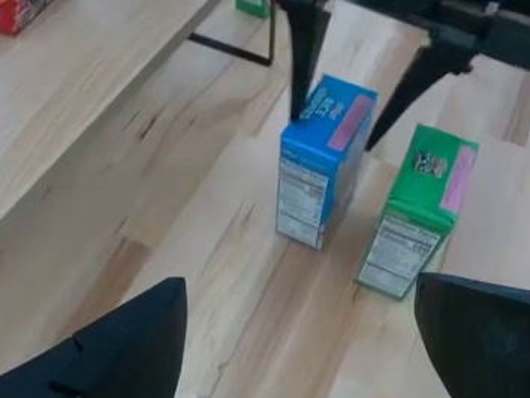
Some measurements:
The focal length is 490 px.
Which half of a mirrored copy of this photo contains the part of the green box seen at (416, 210), right or left?
Answer: left
Scanning the photo from its right edge to its left, does the centre come before or after the green box seen at (416, 210)?
Answer: after
